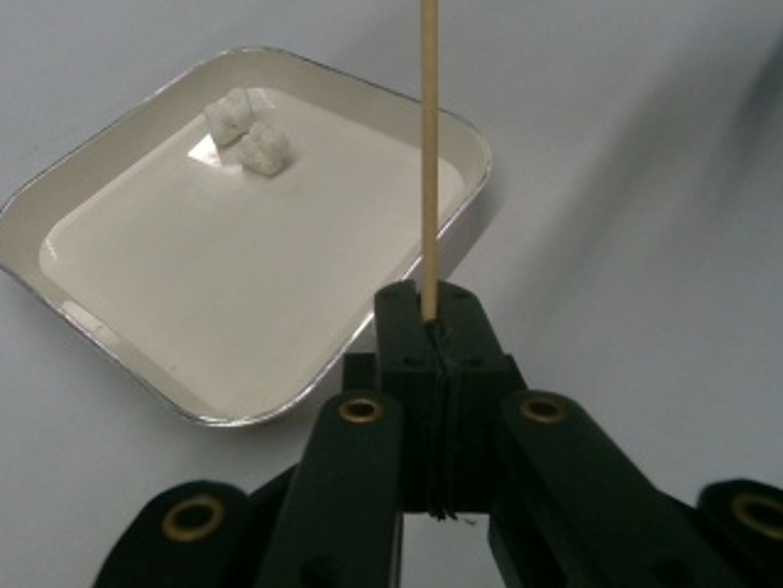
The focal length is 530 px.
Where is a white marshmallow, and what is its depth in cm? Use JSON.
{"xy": [265, 153], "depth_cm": 21.7}
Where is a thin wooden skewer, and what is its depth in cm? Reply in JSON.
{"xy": [429, 307], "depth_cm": 9.5}
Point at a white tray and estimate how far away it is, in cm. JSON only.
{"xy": [214, 265], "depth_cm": 20.0}
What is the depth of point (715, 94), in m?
0.235
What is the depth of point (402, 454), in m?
0.066
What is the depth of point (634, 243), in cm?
19.3
